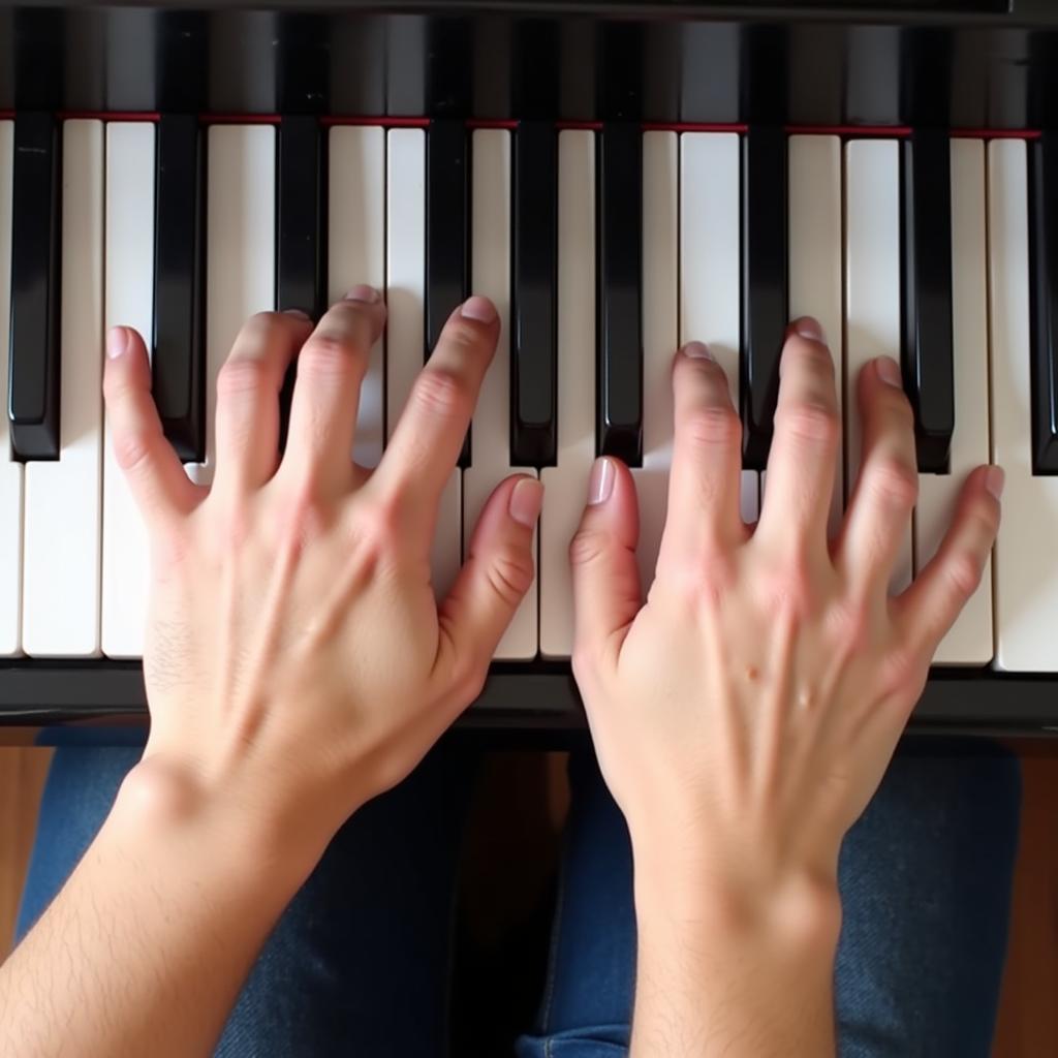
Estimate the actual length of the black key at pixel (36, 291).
10 centimeters

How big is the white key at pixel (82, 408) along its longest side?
15 centimeters

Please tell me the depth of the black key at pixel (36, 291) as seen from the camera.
51 centimeters

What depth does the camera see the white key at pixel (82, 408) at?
51 centimeters

